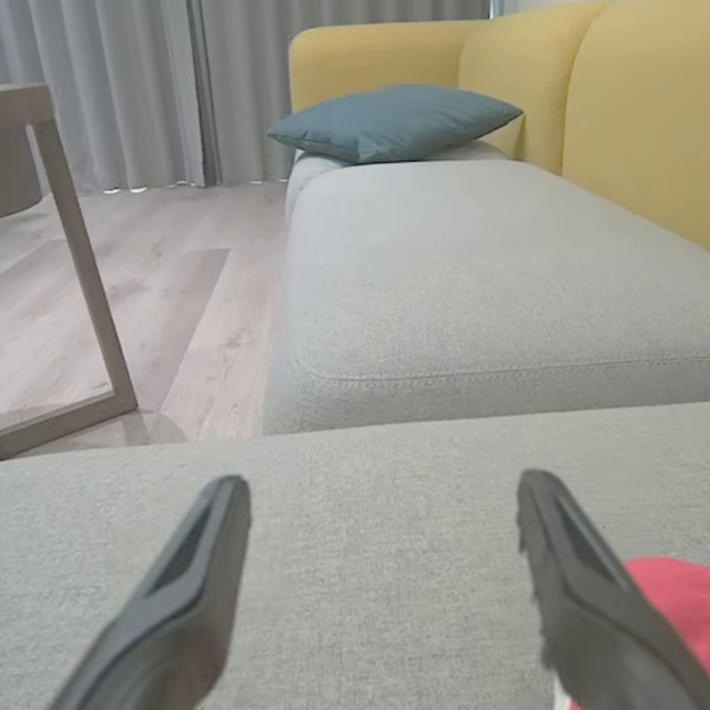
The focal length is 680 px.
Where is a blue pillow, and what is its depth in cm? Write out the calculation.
Pixel: (401, 122)
Edge pixels: (287, 145), (503, 102)
Apparent span = √((503 − 287)² + (145 − 102)²) = 220 px
Real span ≈ 56.1 cm
Distance = focal length × real span ÷ apparent span = 680 × 56.1 ÷ 220 = 173.4 cm
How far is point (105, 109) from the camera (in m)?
3.378
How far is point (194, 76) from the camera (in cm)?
332.5
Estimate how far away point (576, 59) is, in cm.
145.5
